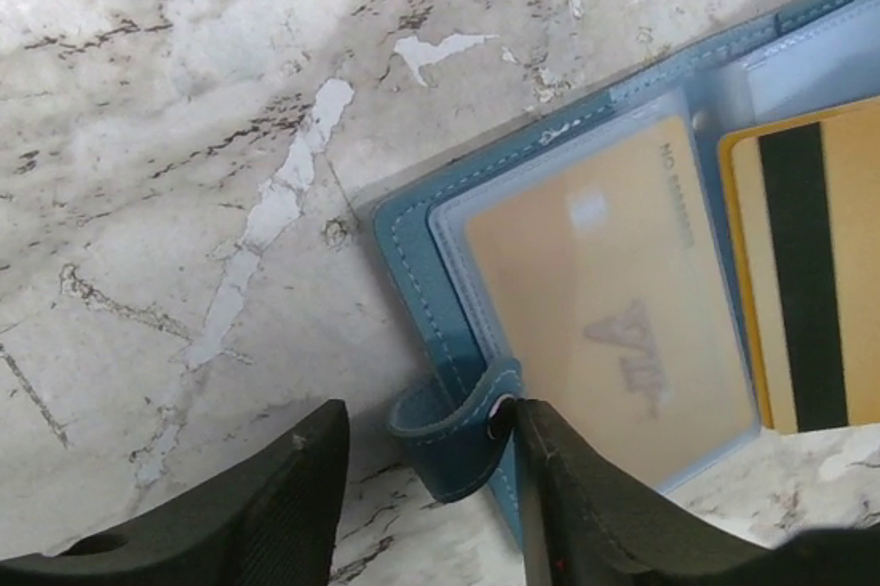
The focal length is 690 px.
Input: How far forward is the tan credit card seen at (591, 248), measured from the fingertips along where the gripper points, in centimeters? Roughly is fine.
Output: 3 centimeters
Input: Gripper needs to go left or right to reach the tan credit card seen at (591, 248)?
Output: right
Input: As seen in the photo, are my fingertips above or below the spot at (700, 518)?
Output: above
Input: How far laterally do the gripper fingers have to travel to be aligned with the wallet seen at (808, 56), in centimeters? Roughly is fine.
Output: 8 centimeters right
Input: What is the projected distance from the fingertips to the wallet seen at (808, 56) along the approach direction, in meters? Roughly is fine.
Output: 0.06 meters
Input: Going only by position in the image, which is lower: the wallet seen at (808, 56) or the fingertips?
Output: the fingertips
